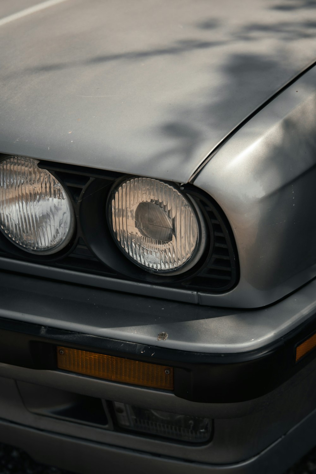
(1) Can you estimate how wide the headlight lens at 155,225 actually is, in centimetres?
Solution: 14.4 cm
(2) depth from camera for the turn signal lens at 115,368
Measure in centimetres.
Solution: 112.9 cm
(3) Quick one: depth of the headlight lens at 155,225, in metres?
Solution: 1.115 m
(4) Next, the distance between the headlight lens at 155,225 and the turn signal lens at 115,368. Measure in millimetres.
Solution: 204 mm
